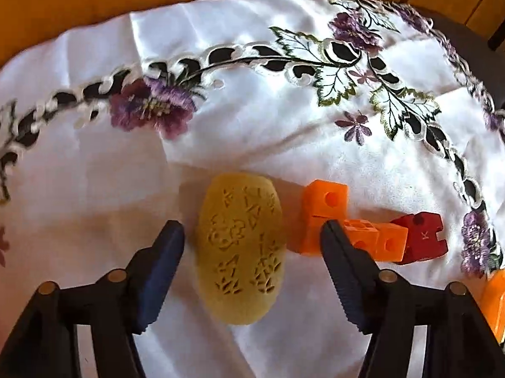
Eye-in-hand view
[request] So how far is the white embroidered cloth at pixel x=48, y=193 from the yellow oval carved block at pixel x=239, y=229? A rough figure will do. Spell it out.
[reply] twelve centimetres
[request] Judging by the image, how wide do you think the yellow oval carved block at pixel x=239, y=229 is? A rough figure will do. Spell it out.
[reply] four centimetres
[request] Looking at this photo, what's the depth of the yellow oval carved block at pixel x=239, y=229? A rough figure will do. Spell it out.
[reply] eleven centimetres
